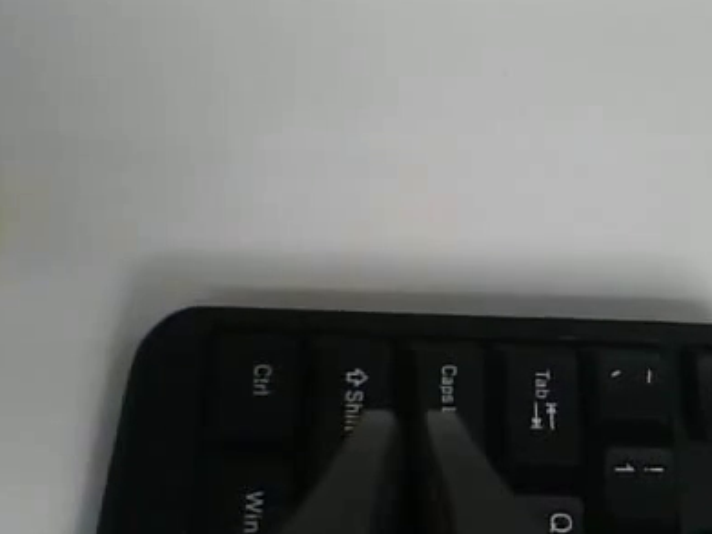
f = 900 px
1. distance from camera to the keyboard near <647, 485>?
0.174 m.
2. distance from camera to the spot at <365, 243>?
0.208 m.
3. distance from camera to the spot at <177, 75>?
0.218 m.
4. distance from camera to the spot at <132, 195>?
0.208 m.
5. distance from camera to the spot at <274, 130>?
0.215 m.
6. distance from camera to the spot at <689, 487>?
0.176 m.
